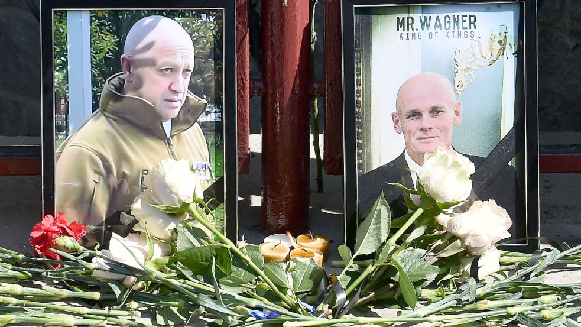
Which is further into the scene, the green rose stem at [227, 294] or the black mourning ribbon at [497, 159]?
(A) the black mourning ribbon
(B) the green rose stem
A
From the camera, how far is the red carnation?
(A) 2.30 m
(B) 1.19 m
B
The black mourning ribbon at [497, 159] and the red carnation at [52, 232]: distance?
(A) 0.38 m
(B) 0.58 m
B
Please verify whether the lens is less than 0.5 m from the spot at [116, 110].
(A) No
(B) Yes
A
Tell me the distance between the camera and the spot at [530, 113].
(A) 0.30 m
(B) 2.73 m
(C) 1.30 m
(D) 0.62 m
C
